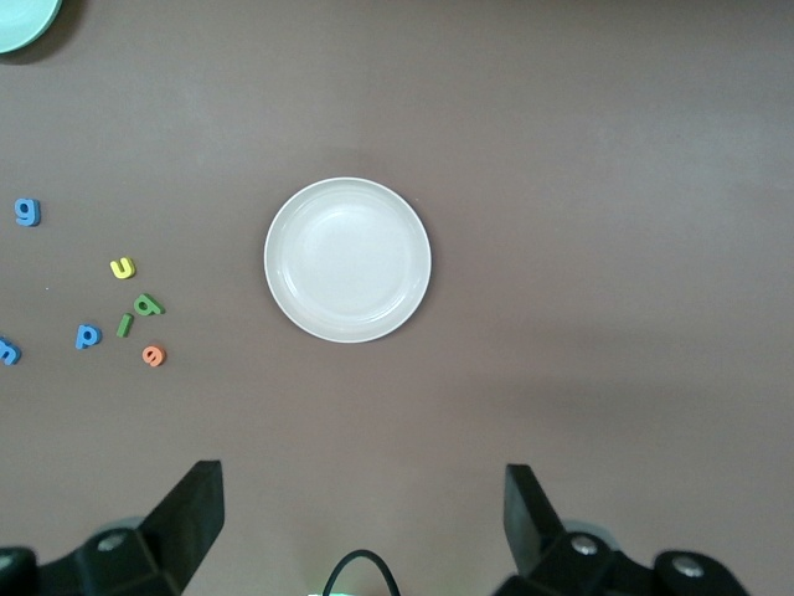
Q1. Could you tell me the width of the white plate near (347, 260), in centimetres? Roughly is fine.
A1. 20 cm

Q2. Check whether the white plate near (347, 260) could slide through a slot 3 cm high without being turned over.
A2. Yes

